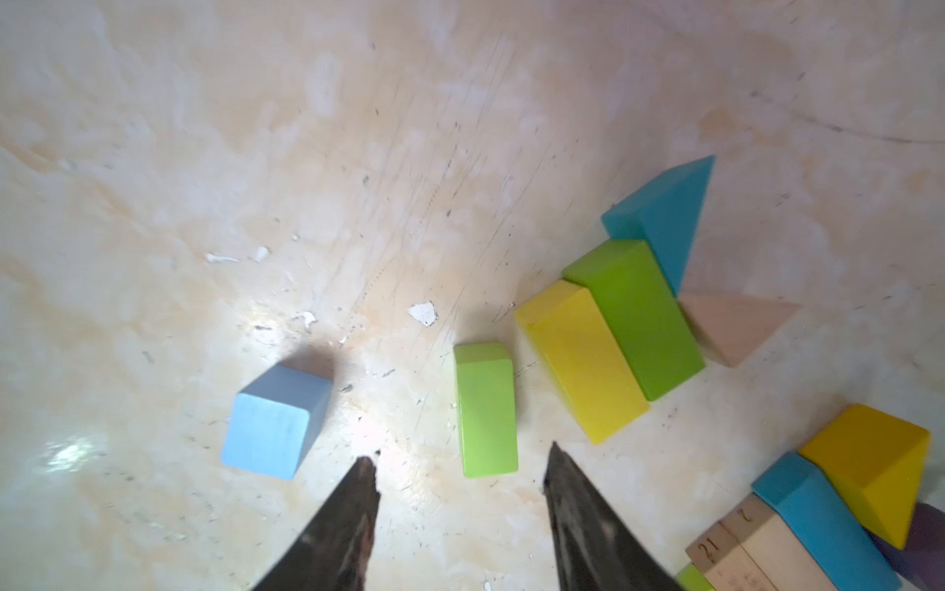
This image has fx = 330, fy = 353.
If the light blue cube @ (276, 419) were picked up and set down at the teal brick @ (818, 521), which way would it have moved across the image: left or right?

right

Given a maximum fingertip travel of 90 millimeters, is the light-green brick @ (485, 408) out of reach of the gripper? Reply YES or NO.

NO

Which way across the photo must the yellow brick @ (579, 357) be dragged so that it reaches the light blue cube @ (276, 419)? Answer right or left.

left

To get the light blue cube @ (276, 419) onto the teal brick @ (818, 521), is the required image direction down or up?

down

